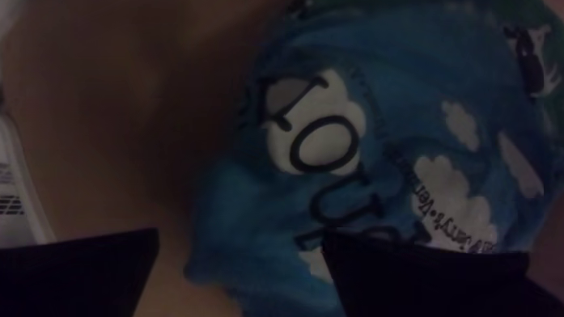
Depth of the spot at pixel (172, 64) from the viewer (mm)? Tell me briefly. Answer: The spot at pixel (172, 64) is at a depth of 204 mm.
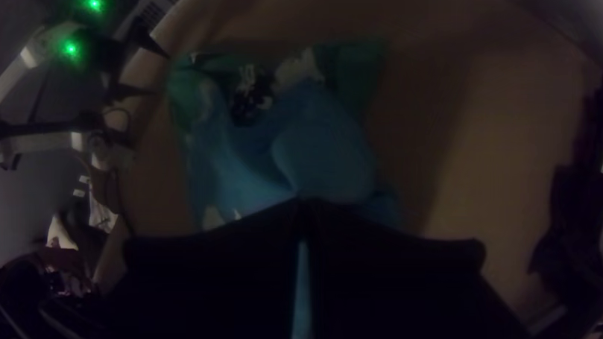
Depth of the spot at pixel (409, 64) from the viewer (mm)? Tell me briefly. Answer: The spot at pixel (409, 64) is at a depth of 302 mm.
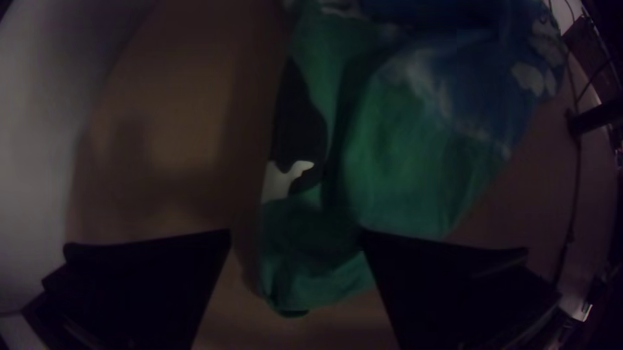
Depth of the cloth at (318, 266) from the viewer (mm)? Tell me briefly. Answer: The cloth at (318, 266) is at a depth of 123 mm.
